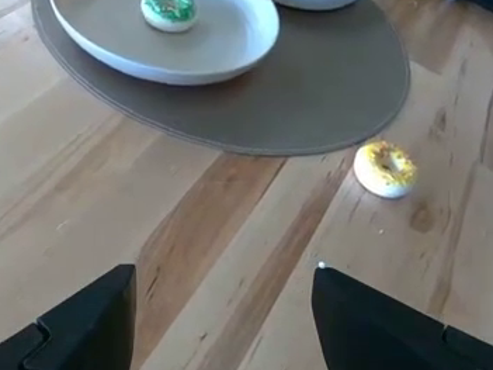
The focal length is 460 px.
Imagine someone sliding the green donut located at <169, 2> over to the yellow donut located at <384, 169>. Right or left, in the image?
Right
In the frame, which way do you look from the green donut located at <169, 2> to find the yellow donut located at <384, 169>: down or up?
Down
